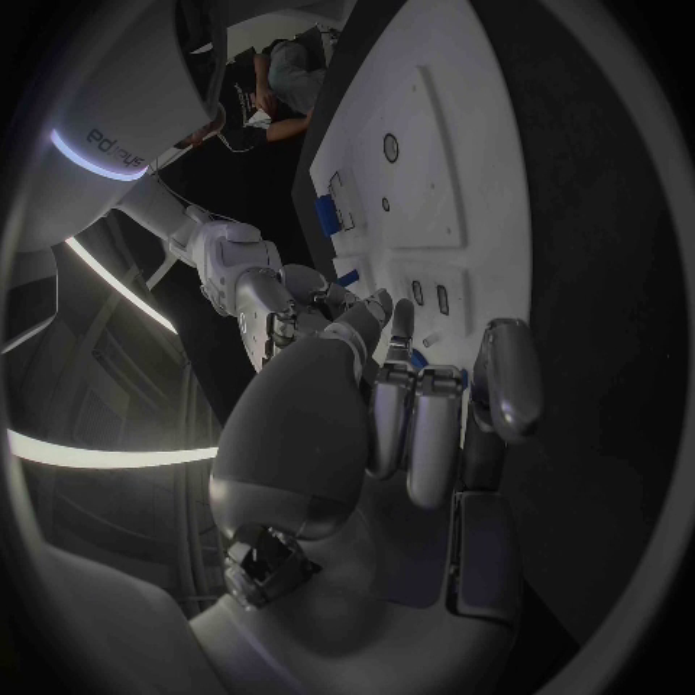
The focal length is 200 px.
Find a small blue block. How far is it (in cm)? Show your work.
Pixel: (325, 206)
Edge pixels: (321, 196), (333, 233)
Size in pixels = √((333 − 321)² + (233 − 196)²) = 39 px
Real size ≈ 5.8 cm
Depth = focal length × real size ÷ size in pixels = 200 × 5.8 ÷ 39 = 29.7 cm
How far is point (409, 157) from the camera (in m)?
0.126
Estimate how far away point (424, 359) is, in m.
0.249
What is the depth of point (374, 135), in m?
0.145
